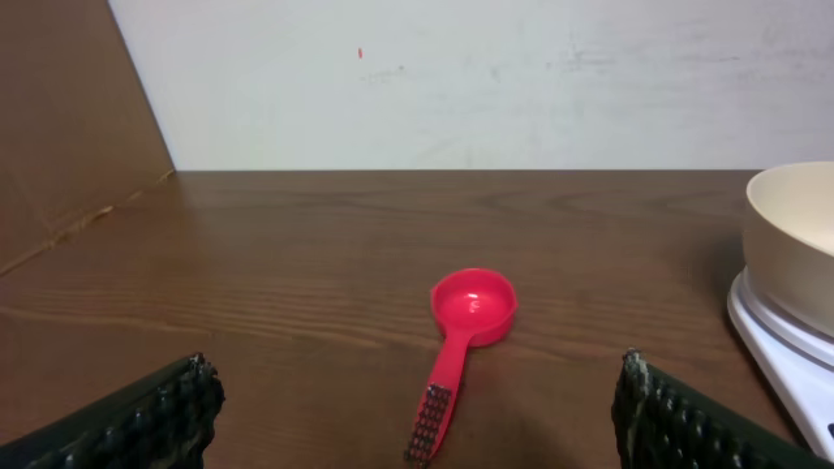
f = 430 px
Sliding the camera sideways to get the white scale located at (x=791, y=349) out of the shot quickest, which way should it move, right or left? -> left
If the gripper and the red scoop located at (x=473, y=295) were listed in the camera's left-to-right order, would the red scoop located at (x=473, y=295) come last? -> yes
Is the gripper's right side, from the camera's view, the side facing the red scoop located at (x=473, y=295)? -> yes
Moving the white scale located at (x=791, y=349) which way, left or right, would make it more off-centre in the picture? -> right
